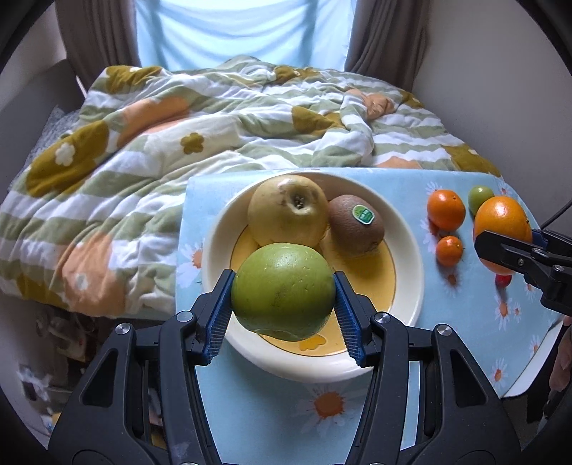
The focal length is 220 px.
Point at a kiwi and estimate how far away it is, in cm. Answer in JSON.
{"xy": [358, 233], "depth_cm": 18.9}
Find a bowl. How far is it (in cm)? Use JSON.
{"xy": [338, 367], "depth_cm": 13.5}
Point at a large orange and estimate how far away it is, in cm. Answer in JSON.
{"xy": [445, 207], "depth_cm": 21.8}
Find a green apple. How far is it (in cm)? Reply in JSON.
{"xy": [282, 293], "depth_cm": 8.7}
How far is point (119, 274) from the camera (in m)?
0.355
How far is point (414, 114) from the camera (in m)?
0.784
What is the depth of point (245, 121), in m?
0.584
